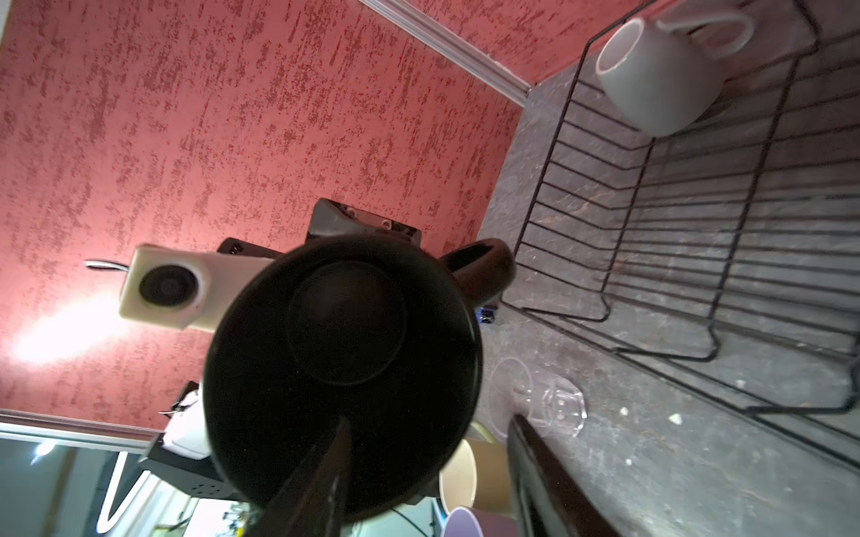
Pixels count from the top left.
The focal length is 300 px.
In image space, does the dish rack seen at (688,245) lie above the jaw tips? Yes.
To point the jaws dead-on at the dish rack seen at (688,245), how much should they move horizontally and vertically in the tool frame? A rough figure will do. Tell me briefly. The gripper should go 0.28 m right and 0.04 m down.
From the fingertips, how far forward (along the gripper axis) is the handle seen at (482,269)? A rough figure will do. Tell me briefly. Estimated 0.04 m.
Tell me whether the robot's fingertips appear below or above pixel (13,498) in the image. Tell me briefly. In the image, the robot's fingertips are above pixel (13,498).
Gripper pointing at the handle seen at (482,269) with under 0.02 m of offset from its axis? No.
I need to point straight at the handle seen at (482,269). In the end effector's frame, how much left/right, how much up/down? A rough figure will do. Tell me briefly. The gripper should go 0.02 m right and 0.03 m up.
